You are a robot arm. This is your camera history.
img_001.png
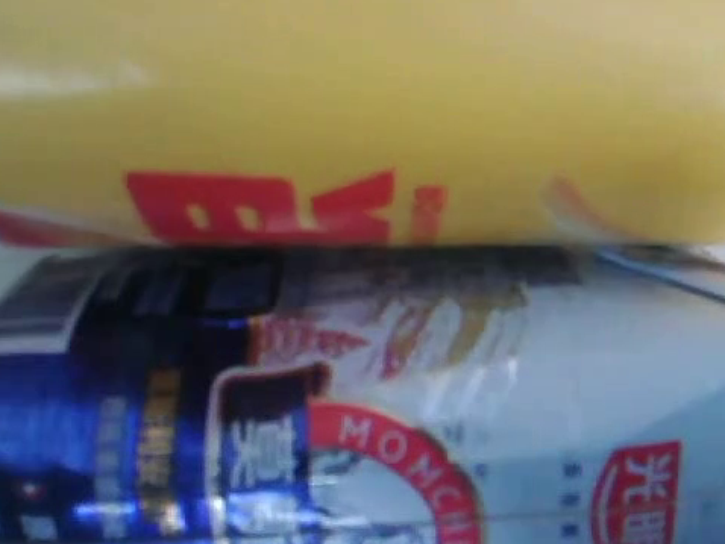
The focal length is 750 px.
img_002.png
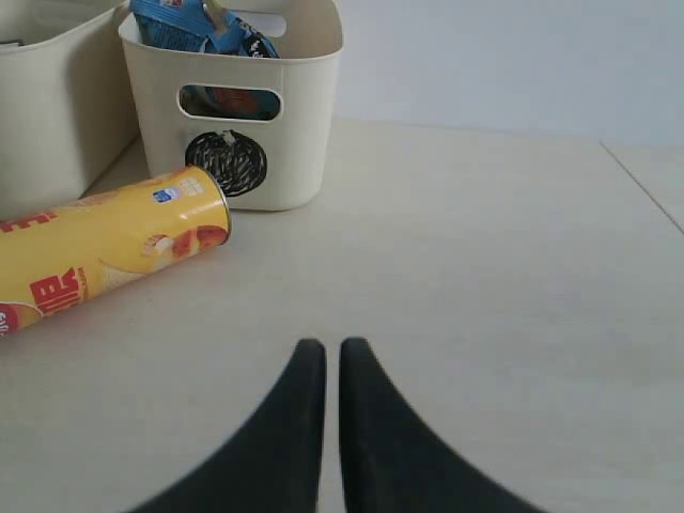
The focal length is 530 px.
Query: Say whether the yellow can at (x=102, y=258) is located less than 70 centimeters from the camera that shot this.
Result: yes
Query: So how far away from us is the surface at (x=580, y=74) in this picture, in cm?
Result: 61.9
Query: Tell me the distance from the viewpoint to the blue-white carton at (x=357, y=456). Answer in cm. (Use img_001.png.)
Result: 7.1
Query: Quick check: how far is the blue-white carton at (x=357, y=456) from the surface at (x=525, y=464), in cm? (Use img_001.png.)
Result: 1.6
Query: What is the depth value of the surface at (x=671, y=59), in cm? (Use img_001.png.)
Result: 6.2
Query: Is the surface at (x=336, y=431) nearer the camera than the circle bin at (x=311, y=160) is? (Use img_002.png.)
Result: yes
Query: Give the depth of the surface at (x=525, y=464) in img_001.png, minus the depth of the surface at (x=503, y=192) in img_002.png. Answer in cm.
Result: -47.6
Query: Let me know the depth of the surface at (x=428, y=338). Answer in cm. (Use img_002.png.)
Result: 37.0
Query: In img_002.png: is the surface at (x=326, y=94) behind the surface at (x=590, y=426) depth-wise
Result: yes
